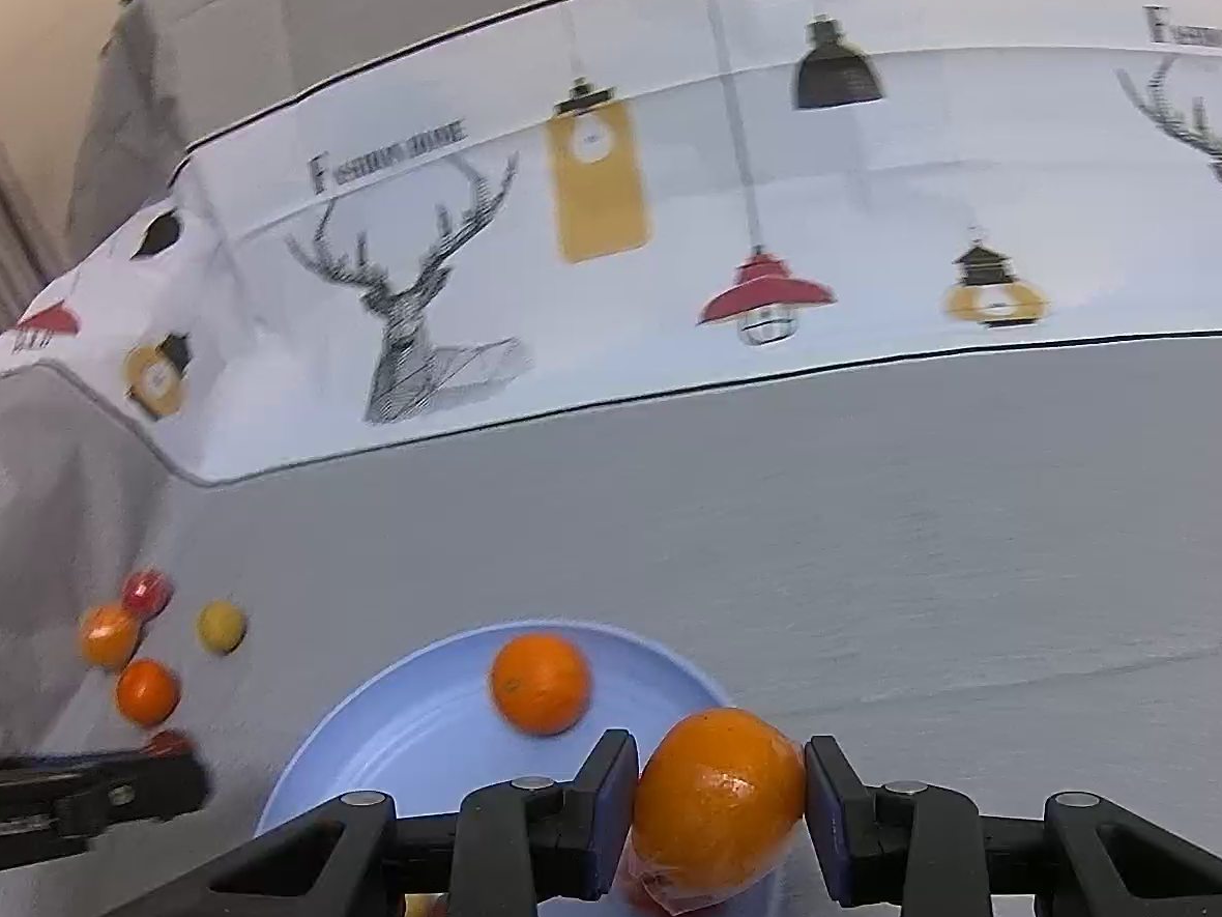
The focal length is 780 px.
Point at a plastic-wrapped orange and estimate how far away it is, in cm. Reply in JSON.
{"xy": [719, 794], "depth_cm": 13.0}
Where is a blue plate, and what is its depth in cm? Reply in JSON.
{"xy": [419, 734], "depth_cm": 29.4}
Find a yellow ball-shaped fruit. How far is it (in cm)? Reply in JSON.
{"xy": [219, 626], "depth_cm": 35.1}
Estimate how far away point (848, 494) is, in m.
0.34
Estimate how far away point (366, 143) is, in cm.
46.9
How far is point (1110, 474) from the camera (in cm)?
32.0
